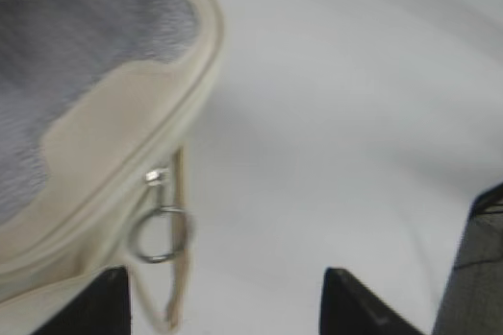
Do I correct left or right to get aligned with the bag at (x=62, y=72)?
left
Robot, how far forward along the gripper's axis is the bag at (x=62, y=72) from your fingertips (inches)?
3.0 in
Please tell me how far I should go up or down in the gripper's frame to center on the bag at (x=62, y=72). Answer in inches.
up: 1.9 in
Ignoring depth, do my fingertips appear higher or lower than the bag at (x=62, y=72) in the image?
lower
